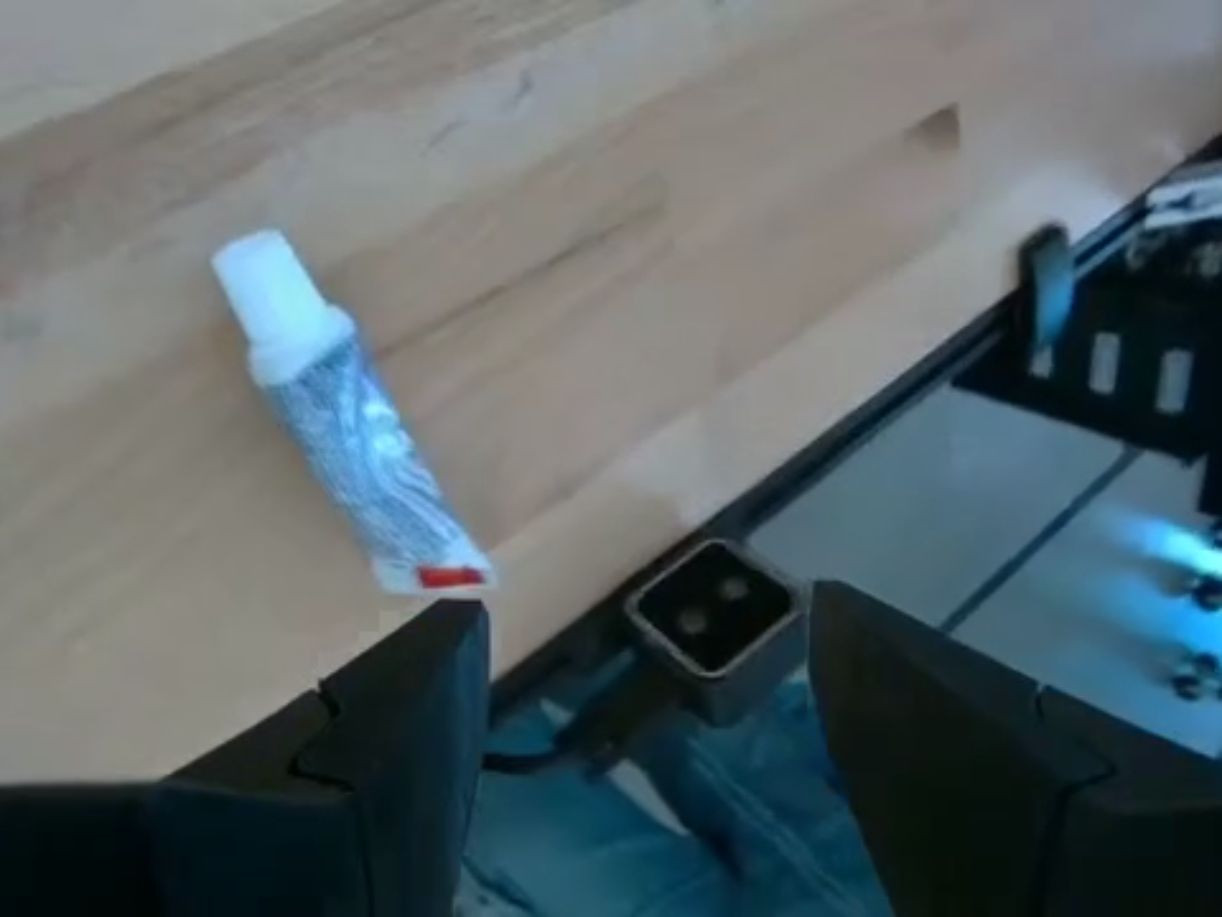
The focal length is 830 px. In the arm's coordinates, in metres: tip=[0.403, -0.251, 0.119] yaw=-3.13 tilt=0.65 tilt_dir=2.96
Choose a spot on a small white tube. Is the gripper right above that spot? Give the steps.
Small white tube: at (316, 378)
Spot straight below the gripper: (350, 394)
Error right in the picture ≈ -0.007 m
Error up in the picture ≈ 0.005 m
Picture right, in the arm's axes = (cos(yaw), sin(yaw)) = (cos(-3.13), sin(-3.13)) = (-1.000, -0.012)
Picture up, in the arm's axes = (-sin(yaw), cos(yaw)) = (0.012, -1.000)
Move = error right × picture right + error up × picture up = -0.007 × (-1.000, -0.012) + 0.005 × (0.012, -1.000) = (0.007, -0.005) m
Target = tip + move = (0.403, -0.251) + (0.007, -0.005) = (0.410, -0.256) m
Length of the move = √(0.007² + (-0.005)²) = 0.009 m
Lined up (within 0.02 m)? 0.009 < 0.02, so yes
